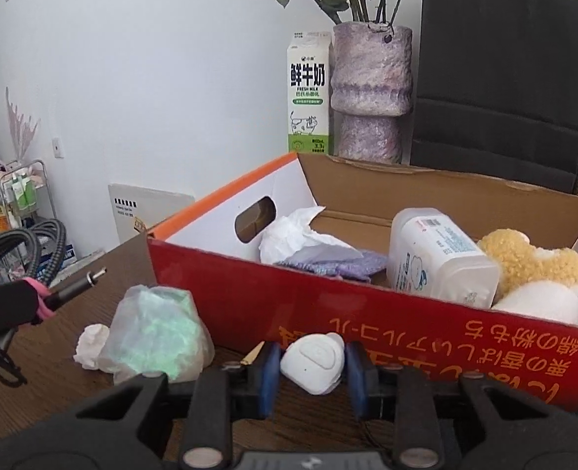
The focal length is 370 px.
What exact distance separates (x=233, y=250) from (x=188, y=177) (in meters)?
0.733

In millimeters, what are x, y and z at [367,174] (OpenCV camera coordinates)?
(80, -63, 372)

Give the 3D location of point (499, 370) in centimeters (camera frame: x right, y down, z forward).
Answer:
(9.9, 6.3, 14.5)

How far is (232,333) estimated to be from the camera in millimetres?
211

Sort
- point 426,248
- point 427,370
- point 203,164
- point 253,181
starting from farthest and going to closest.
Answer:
1. point 203,164
2. point 253,181
3. point 426,248
4. point 427,370

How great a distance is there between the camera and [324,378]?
12.6 cm

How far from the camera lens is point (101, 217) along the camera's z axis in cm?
127.4

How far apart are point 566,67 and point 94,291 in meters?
0.611

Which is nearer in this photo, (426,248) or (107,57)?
(426,248)

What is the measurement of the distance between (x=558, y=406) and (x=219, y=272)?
197mm

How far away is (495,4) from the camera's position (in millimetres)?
385

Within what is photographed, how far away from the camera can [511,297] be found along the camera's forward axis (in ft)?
0.608

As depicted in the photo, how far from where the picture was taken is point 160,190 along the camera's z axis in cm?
103.1

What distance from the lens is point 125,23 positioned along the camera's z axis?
85.8 centimetres

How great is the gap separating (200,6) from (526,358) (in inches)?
35.55

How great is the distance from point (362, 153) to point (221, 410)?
542 mm

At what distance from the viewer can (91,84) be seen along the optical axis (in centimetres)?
102.6

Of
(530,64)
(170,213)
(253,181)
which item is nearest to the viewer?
(253,181)

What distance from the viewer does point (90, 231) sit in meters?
1.359

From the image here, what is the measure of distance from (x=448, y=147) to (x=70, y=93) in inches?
49.73

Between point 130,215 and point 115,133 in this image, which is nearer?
point 115,133

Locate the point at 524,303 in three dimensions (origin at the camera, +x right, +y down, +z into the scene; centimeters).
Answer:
(13.3, 3.7, 17.5)
